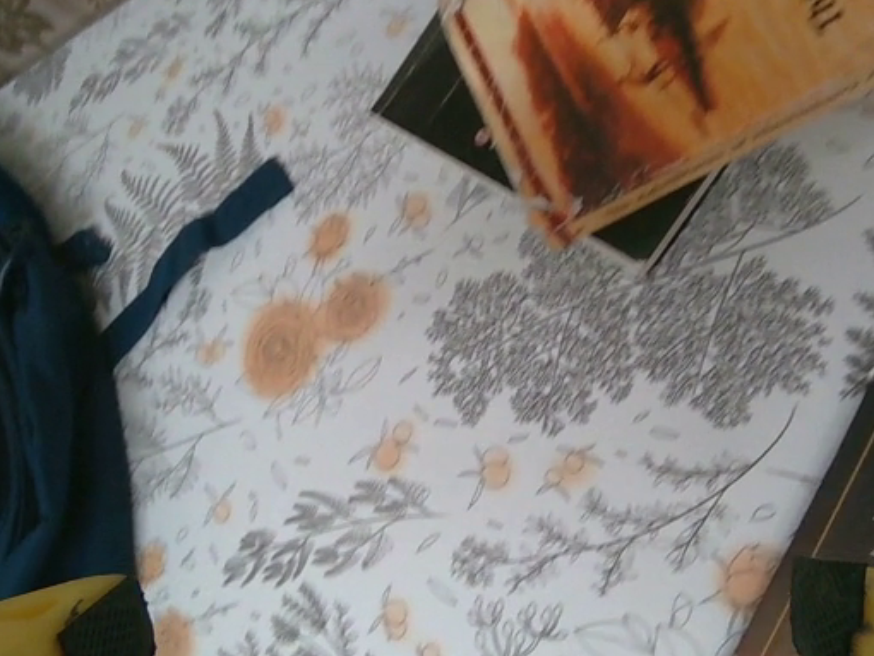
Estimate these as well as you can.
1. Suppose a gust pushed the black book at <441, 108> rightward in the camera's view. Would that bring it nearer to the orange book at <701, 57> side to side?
yes
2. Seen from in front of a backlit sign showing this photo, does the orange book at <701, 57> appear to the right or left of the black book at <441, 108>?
right
